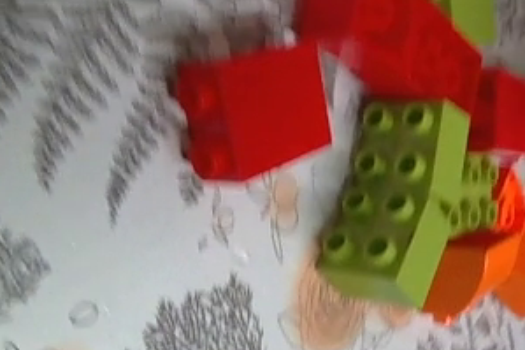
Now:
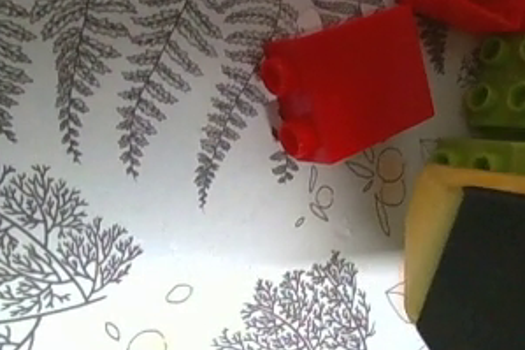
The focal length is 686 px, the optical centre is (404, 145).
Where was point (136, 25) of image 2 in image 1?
[58, 35]
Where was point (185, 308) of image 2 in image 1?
[88, 329]
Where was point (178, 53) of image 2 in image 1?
[97, 67]
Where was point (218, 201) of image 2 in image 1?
[128, 218]
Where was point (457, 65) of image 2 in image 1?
[344, 102]
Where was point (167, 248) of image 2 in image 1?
[74, 265]
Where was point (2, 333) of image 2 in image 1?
out of view
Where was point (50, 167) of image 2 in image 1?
out of view
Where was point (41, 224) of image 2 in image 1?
out of view
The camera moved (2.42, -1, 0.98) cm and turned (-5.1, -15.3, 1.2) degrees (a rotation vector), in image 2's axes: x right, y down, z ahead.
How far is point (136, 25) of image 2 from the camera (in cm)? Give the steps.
In image 1: (58, 35)
Lens distortion: small
With the camera's turn undone = (58, 35) rotated by (5.1, 15.3, -1.2) degrees = (259, -11)
Shift in x = 259 − 136 = 123 px
Pixels from centre = 259 − 404 = -145 px
Depth = (focal length × move right − pixels from centre × move ahead) / shift = (686 × 2.42 − (-145) × 0.98) / 123 = (1660.12 − (-142.1)) / 123 = 1802.22 / 123 = 14.7 cm
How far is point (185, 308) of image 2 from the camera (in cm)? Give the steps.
In image 1: (88, 329)
Lens distortion: small
With the camera's turn undone = (88, 329) rotated by (5.1, 15.3, -1.2) degrees = (297, 257)
Shift in x = 297 − 185 = 112 px
Pixels from centre = 297 − 404 = -107 px
Depth = (focal length × move right − pixels from centre × move ahead) / shift = (686 × 2.42 − (-107) × 0.98) / 112 = (1660.12 − (-104.86)) / 112 = 1764.98 / 112 = 15.8 cm
